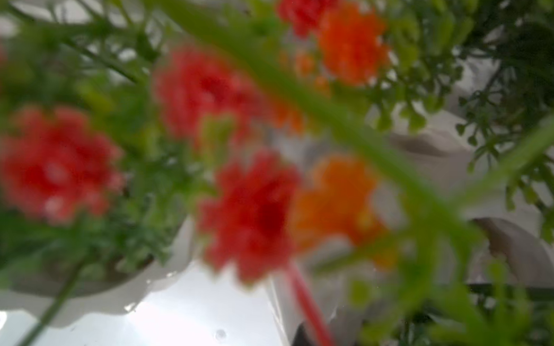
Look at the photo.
Prompt: Which has the lower depth value, point x=190, y=289 or point x=318, y=324?
Response: Point x=318, y=324.

Prompt: Quick one: depth of point x=191, y=319?
Response: 0.19 m.

Prompt: distance from camera to point x=206, y=338?
Response: 0.19 m.

Prompt: Looking at this photo, what's the depth of point x=156, y=302?
Response: 0.19 m.

Prompt: point x=113, y=330 or point x=305, y=335 nearer to camera
Response: Point x=305, y=335.

